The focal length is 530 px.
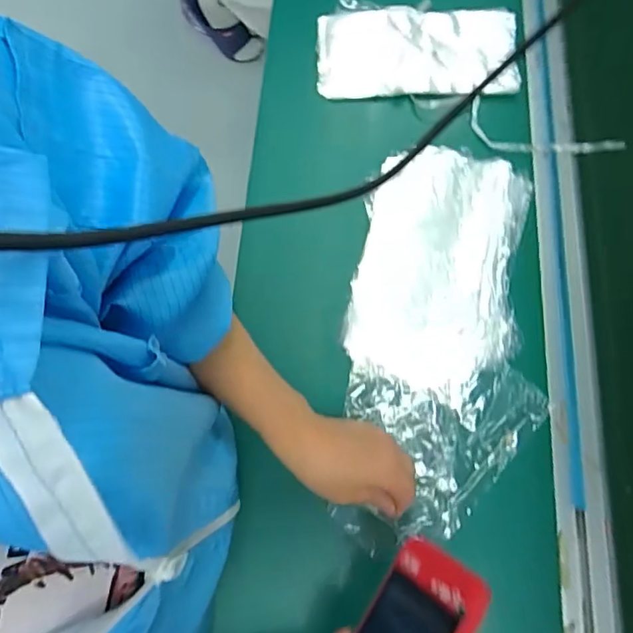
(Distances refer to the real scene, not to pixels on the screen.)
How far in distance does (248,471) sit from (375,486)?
0.428ft

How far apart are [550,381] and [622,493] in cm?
46.3

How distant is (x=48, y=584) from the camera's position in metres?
0.171

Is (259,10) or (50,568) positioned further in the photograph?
(259,10)

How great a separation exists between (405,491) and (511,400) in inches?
5.28

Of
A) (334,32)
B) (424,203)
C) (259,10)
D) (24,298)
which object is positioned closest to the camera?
(24,298)

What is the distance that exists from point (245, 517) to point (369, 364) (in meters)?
0.178

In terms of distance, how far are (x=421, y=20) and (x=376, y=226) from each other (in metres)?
0.272

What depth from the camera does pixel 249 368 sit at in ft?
1.199

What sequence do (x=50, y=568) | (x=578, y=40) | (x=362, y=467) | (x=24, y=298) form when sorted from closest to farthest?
(x=24, y=298) < (x=50, y=568) < (x=362, y=467) < (x=578, y=40)

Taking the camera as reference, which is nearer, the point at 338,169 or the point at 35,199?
the point at 35,199

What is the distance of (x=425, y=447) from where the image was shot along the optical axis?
466mm

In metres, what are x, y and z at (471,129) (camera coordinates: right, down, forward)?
(0.171, -0.206, 0.581)

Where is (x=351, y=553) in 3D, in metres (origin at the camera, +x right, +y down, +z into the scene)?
(0.029, 0.198, 0.440)

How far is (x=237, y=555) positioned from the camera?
47.3cm

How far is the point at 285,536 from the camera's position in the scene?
46.5cm

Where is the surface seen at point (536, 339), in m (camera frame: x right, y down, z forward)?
(0.210, 0.022, 0.502)

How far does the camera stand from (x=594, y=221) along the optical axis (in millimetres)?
851

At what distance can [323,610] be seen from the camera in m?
0.436

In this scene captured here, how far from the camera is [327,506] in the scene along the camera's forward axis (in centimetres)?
45.5

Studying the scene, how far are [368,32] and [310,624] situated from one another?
0.616 metres

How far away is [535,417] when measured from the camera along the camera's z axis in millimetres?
470

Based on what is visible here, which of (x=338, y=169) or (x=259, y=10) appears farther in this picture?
(x=259, y=10)
